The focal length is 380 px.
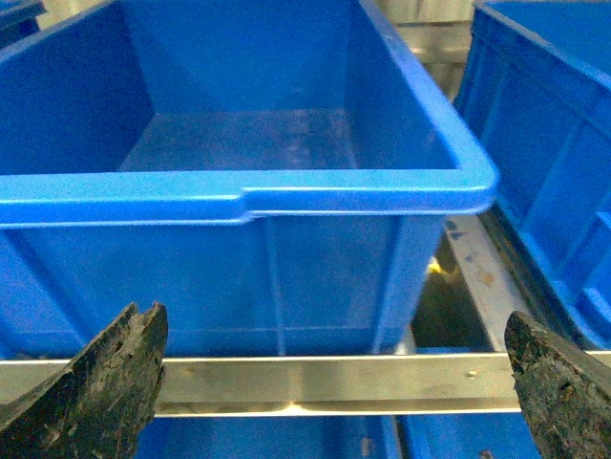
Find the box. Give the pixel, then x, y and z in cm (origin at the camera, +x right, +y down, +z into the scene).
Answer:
[287, 192], at (-0.8, -1.7, 15.9)

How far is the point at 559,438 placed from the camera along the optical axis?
80mm

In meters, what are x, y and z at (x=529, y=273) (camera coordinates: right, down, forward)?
(0.185, 0.034, 0.313)

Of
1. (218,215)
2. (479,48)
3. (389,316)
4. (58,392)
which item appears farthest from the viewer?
(479,48)

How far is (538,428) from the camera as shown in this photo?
0.280 ft

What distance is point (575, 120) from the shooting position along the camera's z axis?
30.0 centimetres

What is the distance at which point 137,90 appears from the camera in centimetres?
55.1

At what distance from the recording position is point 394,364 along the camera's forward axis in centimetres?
24.8

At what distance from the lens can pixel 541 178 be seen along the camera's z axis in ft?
1.156

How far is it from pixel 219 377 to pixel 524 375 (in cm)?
21.2

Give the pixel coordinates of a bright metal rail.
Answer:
(325,382)

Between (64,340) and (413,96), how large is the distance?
28.3 centimetres

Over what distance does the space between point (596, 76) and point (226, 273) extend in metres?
0.302

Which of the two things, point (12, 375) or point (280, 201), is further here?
point (12, 375)

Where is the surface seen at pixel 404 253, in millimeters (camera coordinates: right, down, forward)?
(51, 11, 197)

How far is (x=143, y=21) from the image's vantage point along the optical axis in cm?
52.9

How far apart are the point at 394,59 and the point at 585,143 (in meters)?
0.161

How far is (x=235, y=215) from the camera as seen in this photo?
160 millimetres

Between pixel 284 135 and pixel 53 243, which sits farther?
pixel 284 135
